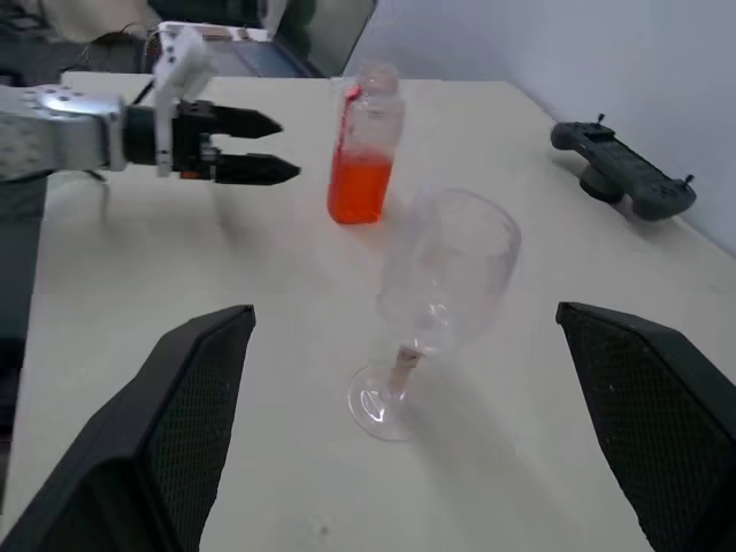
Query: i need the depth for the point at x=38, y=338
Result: 32.0 centimeters
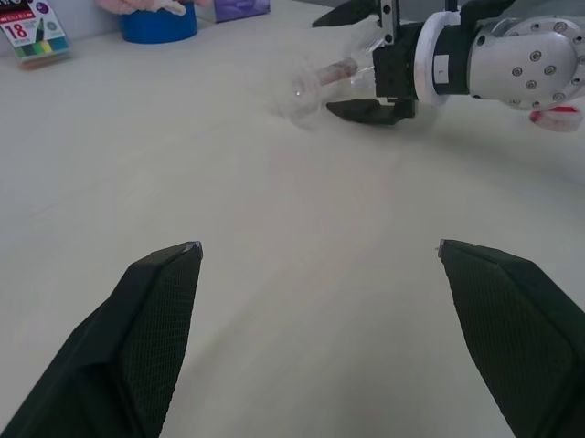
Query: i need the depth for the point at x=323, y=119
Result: 34.4 centimeters
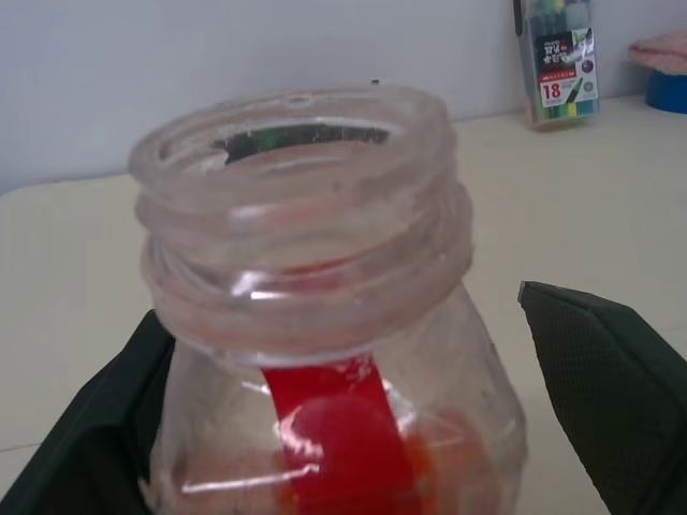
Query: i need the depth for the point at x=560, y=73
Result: 45.8 centimeters
